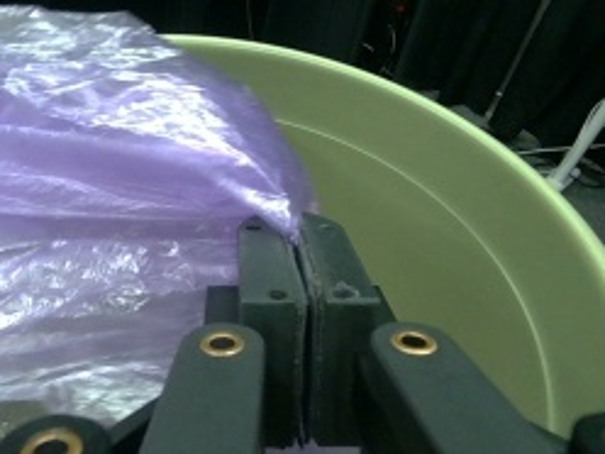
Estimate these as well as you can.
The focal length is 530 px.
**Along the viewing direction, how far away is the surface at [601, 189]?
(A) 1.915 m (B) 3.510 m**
(A)

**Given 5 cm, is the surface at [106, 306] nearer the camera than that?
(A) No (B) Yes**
(A)

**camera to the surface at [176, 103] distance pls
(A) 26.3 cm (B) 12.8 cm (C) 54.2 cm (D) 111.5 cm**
(B)

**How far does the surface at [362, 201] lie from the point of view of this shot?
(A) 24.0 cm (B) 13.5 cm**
(A)

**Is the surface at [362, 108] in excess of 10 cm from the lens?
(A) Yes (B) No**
(A)

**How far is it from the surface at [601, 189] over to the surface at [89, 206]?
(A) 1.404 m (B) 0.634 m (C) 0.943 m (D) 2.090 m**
(D)

